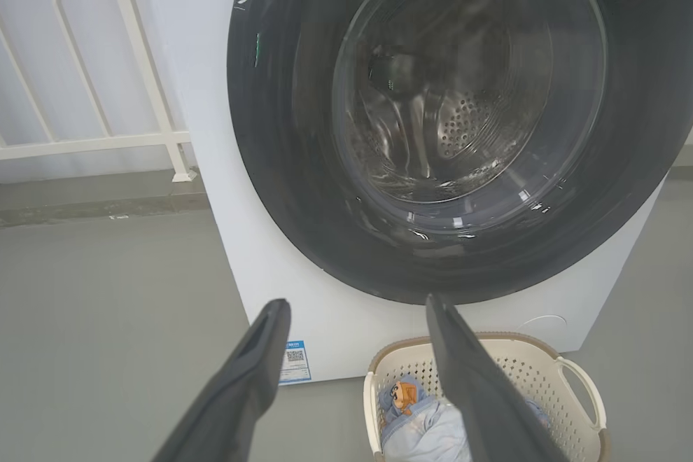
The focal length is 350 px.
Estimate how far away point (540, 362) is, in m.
0.52
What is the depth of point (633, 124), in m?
0.37
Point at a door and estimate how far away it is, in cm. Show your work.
Position in the image: (284, 175)
Endpoints: (239, 152), (679, 152)
Size in pixels = 679 − 239 = 440 px
Actual size ≈ 46.0 cm
Distance from the camera = focal length × actual size ÷ size in pixels = 350 × 46.0 ÷ 440 = 36.6 cm
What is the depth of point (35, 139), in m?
0.97
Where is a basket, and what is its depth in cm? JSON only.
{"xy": [582, 413], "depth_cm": 43.9}
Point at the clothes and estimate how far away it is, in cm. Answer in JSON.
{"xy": [421, 440], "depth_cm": 44.7}
